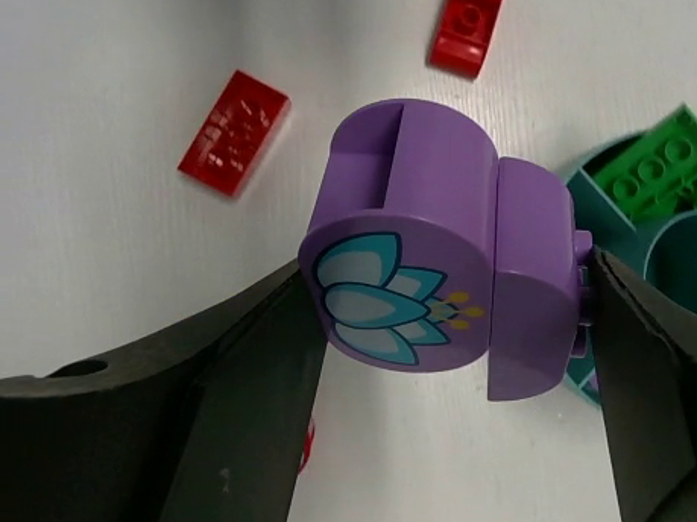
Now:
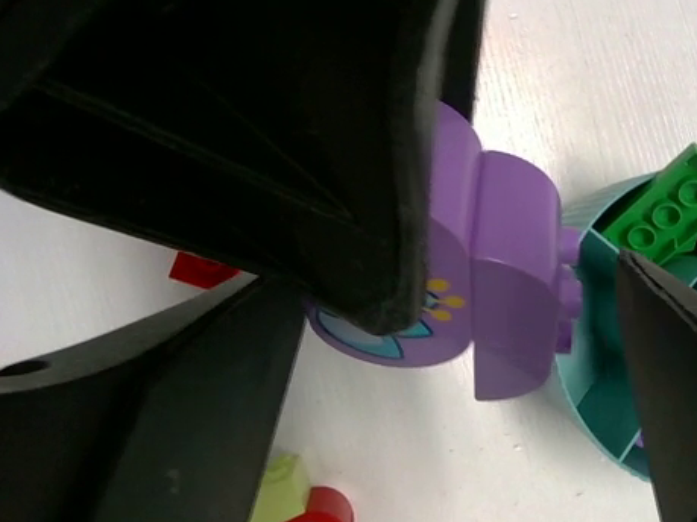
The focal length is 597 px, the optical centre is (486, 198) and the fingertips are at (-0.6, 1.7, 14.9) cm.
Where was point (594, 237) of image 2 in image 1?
[583, 179]
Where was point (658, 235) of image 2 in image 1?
[641, 188]
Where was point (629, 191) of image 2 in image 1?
[619, 143]
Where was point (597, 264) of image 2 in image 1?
[584, 210]
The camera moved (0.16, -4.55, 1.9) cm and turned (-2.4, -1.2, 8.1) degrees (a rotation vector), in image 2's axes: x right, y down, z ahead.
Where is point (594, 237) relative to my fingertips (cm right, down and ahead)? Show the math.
Match in image 1: (583, 179)
Lens distortion: small
Corrected for the turn = (583, 179) rotated by (2.4, 1.2, -8.1) degrees = (591, 139)
Parallax in y = 139 - 237 = -98 px
Pixels from centre = 139 - 198 = -59 px
Depth = (focal length × move down - pixels from centre × move ahead) / parallax = (597 × (-4.55) - (-59) × 1.9) / (-98) = (-2716.35 - (-112.1)) / (-98) = -2604.25 / (-98) = 26.6 cm
Right of the camera = (x - centre x) × depth / focal length = (594 - 486) × 26.6 / 597 = 4.8 cm
Down from the camera = (y - centre y) × depth / focal length = (237 - 198) × 26.6 / 597 = 1.7 cm
Offset = (right, down, depth) - fingertips = (4.8, 1.7, 26.6) - (-0.6, 1.7, 14.9) = (5.4, 0.0, 11.7) cm
Between the fingers? no
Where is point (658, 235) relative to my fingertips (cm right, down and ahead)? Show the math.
Match in image 1: (641, 188)
Lens distortion: small
Corrected for the turn = (641, 188) rotated by (2.4, 1.2, -8.1) degrees = (650, 140)
Parallax in y = 140 - 235 = -95 px
Pixels from centre = 140 - 198 = -58 px
Depth = (focal length × move down - pixels from centre × move ahead) / parallax = (597 × (-4.55) - (-58) × 1.9) / (-95) = (-2716.35 - (-110.2)) / (-95) = -2606.15 / (-95) = 27.4 cm
Right of the camera = (x - centre x) × depth / focal length = (658 - 486) × 27.4 / 597 = 7.9 cm
Down from the camera = (y - centre y) × depth / focal length = (235 - 198) × 27.4 / 597 = 1.7 cm
Offset = (right, down, depth) - fingertips = (7.9, 1.7, 27.4) - (-0.6, 1.7, 14.9) = (8.5, 0.0, 12.5) cm
Between the fingers? no
